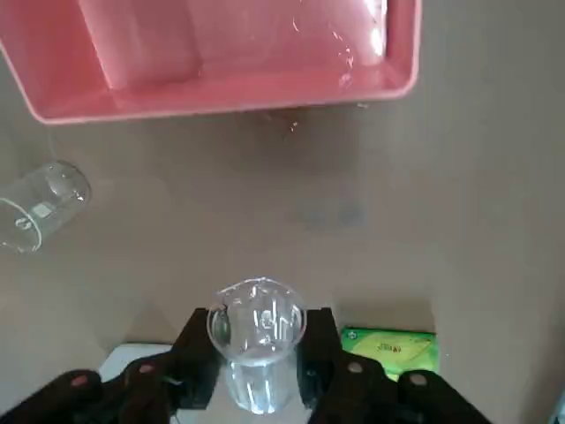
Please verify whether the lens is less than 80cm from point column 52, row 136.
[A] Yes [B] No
A

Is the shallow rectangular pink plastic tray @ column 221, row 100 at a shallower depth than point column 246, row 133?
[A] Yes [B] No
A

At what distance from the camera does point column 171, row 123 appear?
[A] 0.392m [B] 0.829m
A

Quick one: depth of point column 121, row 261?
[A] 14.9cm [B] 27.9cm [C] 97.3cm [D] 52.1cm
D

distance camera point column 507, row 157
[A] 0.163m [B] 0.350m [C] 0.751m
B

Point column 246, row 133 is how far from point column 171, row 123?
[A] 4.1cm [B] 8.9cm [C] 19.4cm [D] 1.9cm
B

